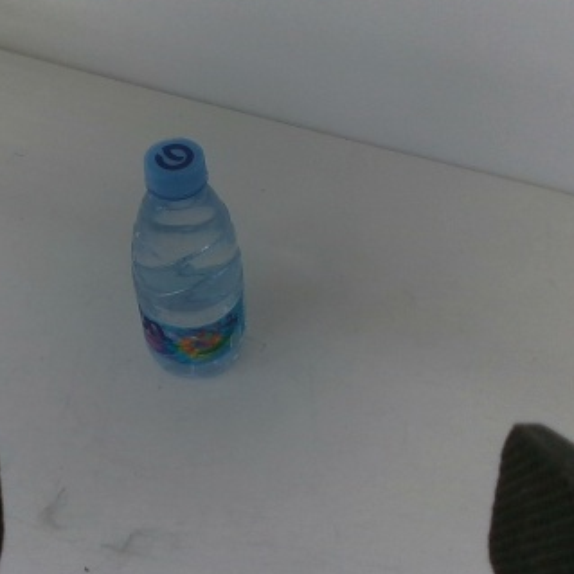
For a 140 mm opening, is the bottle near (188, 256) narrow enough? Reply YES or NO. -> YES.
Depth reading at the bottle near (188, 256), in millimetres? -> ~434 mm.
